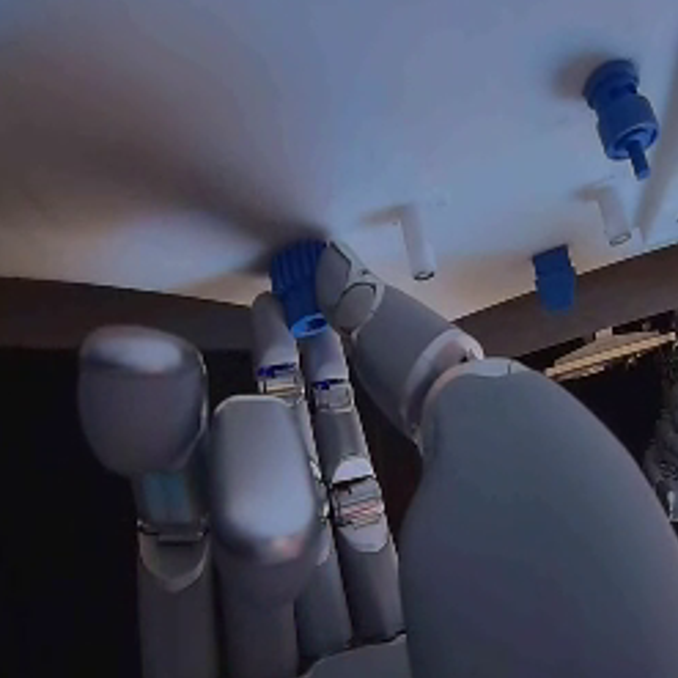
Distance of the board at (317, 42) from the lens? It's about 5.6cm away.
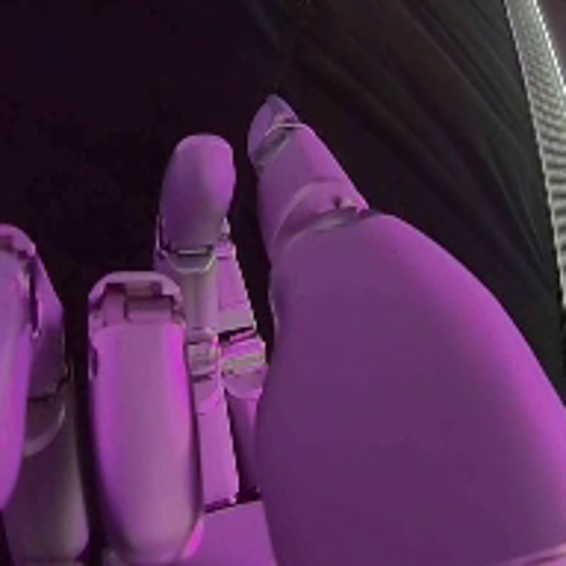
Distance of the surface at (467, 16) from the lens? It's about 168.4cm away.
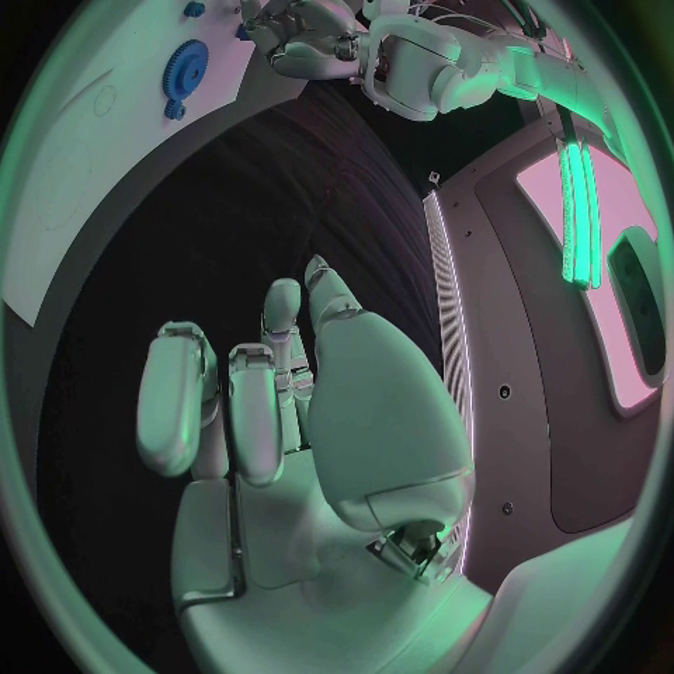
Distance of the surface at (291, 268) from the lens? It's about 80.1cm away.
